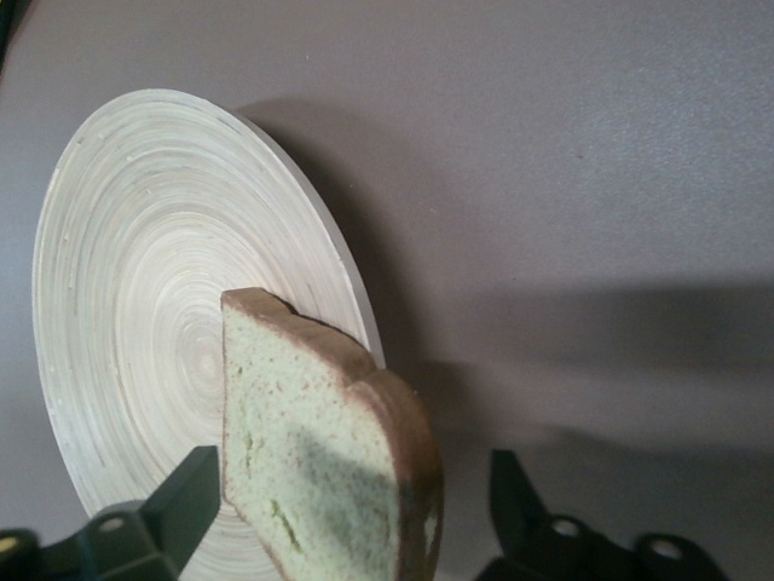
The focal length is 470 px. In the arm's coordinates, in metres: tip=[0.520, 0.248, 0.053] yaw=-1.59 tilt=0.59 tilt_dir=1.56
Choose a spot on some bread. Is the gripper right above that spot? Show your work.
Bread: at (334, 477)
Going straight down, the gripper lands at: (359, 462)
Error right in the picture ≈ -0.008 m
Error up in the picture ≈ -0.006 m
Picture right, in the arm's axes = (cos(yaw), sin(yaw)) = (cos(-1.59), sin(-1.59)) = (-0.019, -1.000)
Picture up, in the arm's axes = (-sin(yaw), cos(yaw)) = (1.000, -0.019)
Move = error right × picture right + error up × picture up = -0.008 × (-0.019, -1.000) + (-0.006) × (1.000, -0.019) = (-0.006, 0.008) m
Goal = tip + move = (0.520, 0.248) + (-0.006, 0.008) = (0.514, 0.256) m
Distance to move = √((-0.006)² + 0.008²) = 0.010 m
Lined up (within 0.02 m)? 0.010 < 0.02, so yes
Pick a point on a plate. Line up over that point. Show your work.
Plate: at (175, 205)
Going straight down, the gripper lands at: (359, 462)
Error right in the picture ≈ -0.156 m
Error up in the picture ≈ 0.098 m
Picture right, in the arm's axes = (cos(yaw), sin(yaw)) = (cos(-1.59), sin(-1.59)) = (-0.019, -1.000)
Picture up, in the arm's axes = (-sin(yaw), cos(yaw)) = (1.000, -0.019)
Move = error right × picture right + error up × picture up = -0.156 × (-0.019, -1.000) + 0.098 × (1.000, -0.019) = (0.101, 0.154) m
Goal = tip + move = (0.520, 0.248) + (0.101, 0.154) = (0.621, 0.402) m
Distance to move = √(0.101² + 0.154²) = 0.184 m
Lined up already (within 0.02 m)? 0.184 ≥ 0.02, so no
